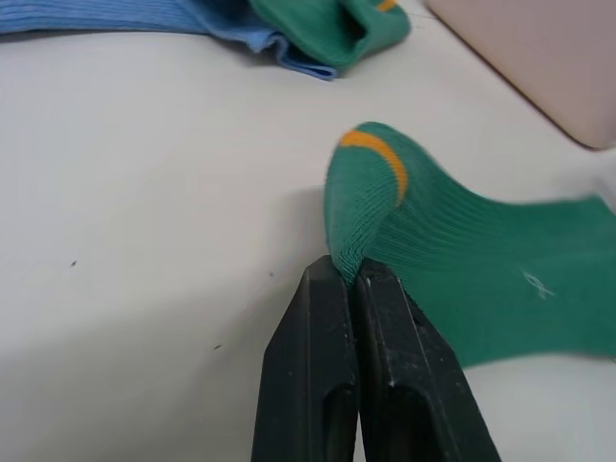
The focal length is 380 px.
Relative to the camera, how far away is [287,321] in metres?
0.069

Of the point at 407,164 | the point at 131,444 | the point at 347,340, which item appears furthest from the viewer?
the point at 407,164

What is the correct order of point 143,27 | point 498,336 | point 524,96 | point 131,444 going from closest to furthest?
point 131,444
point 498,336
point 143,27
point 524,96

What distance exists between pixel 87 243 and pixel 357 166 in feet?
0.257

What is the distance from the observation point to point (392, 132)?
11.4 cm

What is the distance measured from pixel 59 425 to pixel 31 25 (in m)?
0.143

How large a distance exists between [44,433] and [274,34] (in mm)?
176

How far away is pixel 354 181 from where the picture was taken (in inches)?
3.97

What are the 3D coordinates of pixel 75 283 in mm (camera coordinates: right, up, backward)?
(-61, -14, -98)

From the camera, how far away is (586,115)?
0.929ft

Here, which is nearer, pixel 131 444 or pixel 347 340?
pixel 347 340

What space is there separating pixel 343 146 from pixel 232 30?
0.113 meters

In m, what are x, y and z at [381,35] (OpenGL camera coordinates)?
(0.045, 0.121, -0.234)

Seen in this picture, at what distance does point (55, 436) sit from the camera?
8.0 cm

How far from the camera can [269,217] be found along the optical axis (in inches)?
5.25

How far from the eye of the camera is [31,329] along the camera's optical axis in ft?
0.292

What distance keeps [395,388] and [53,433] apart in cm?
7.3

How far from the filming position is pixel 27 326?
0.292 feet

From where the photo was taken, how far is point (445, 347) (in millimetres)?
65

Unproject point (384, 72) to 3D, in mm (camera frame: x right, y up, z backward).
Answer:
(48, 99, -239)

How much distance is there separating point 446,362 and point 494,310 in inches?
3.57

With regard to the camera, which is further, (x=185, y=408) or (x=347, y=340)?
(x=185, y=408)
